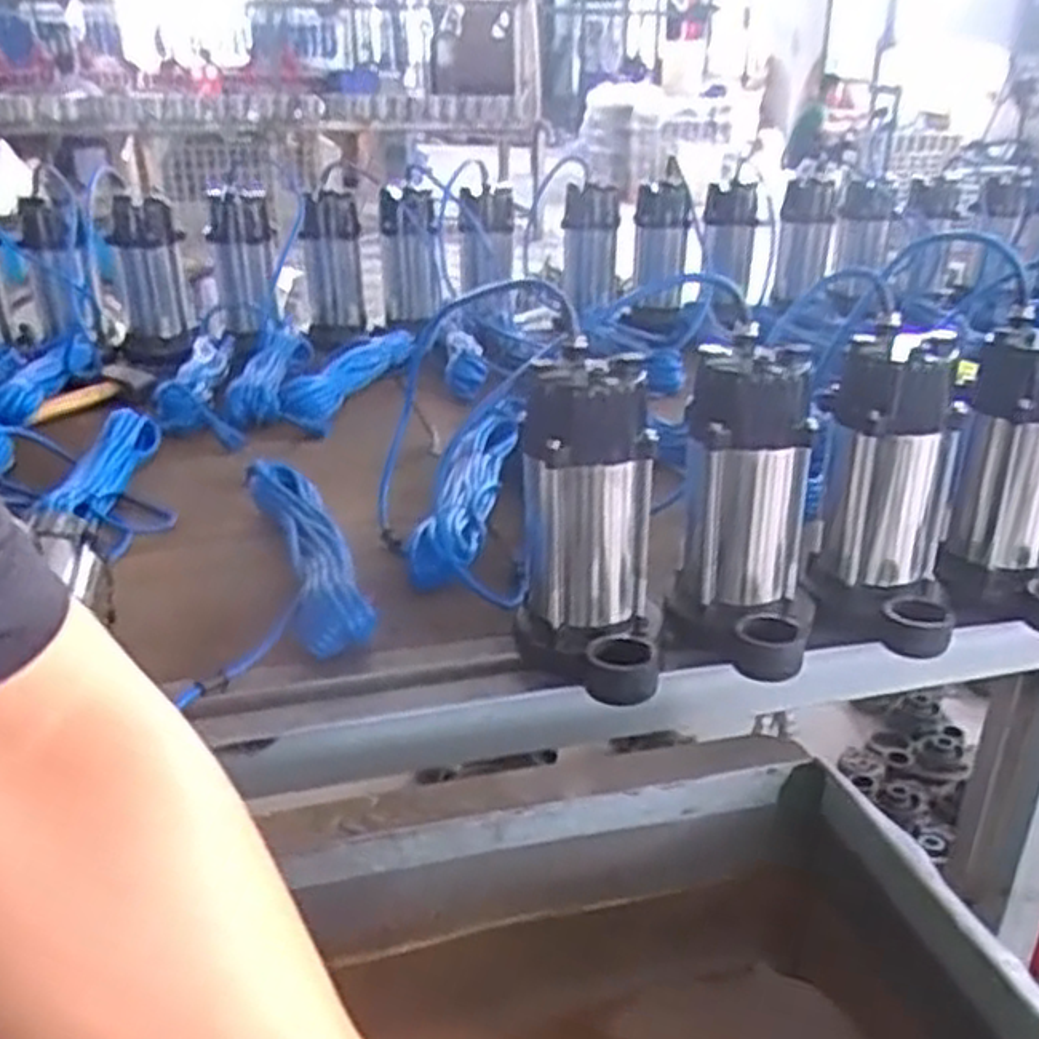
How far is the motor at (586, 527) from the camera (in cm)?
81.5
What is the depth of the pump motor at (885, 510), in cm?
89.3
